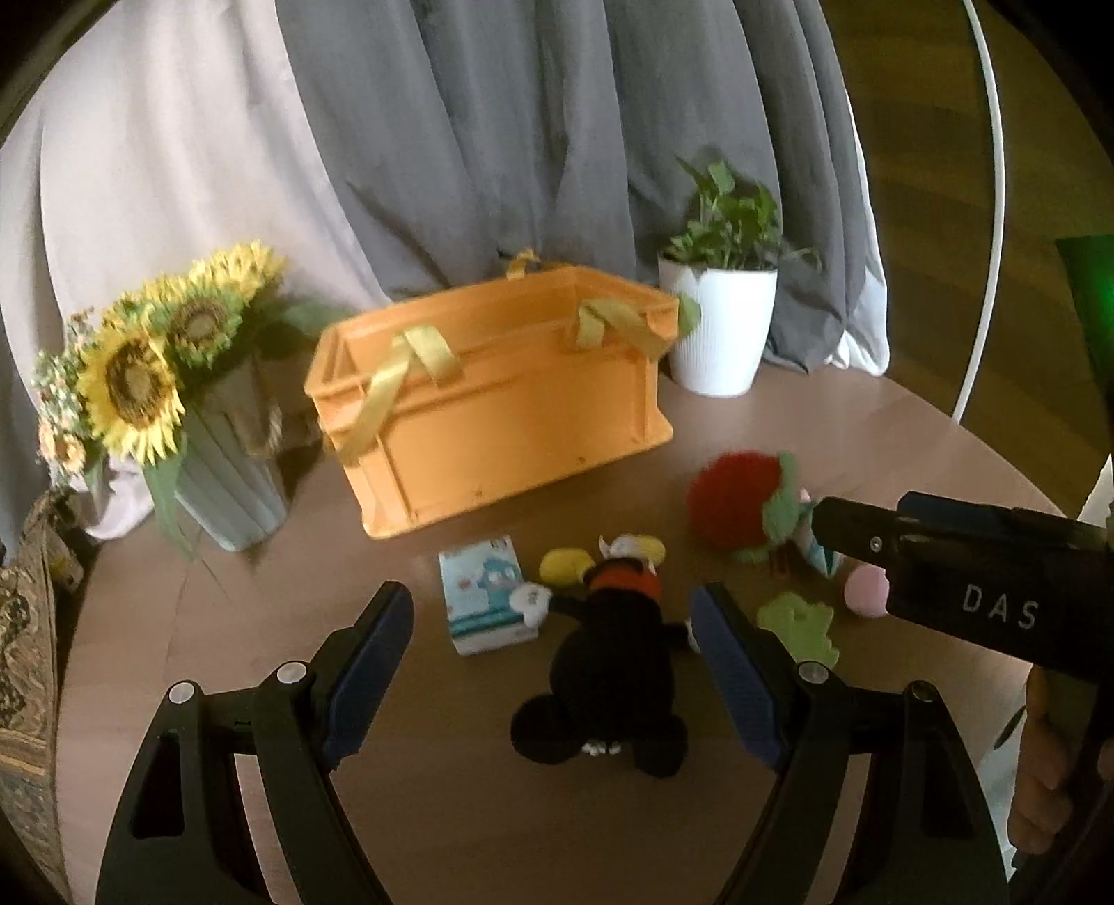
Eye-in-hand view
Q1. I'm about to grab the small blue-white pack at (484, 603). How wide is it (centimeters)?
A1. 4.7cm

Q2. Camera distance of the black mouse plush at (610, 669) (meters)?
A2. 0.186m

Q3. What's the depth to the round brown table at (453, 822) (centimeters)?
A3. 16.1cm

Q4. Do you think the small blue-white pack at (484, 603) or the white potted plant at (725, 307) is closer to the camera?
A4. the small blue-white pack

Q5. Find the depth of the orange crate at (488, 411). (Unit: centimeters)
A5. 30.9cm

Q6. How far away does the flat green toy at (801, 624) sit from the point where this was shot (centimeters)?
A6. 19.9cm

